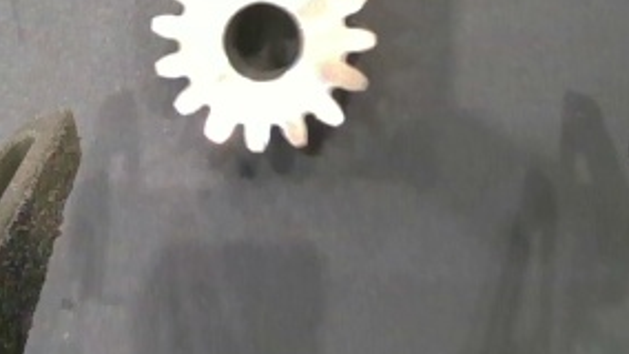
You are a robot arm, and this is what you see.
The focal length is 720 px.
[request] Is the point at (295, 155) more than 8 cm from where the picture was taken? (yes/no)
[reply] Yes.
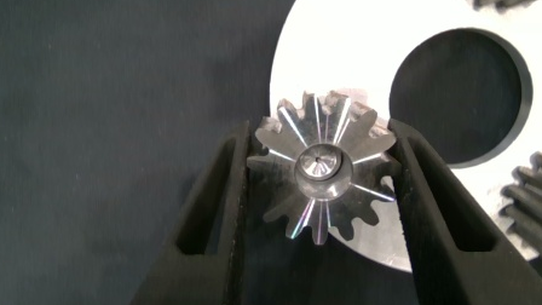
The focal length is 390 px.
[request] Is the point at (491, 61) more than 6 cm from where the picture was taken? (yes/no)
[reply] Yes.
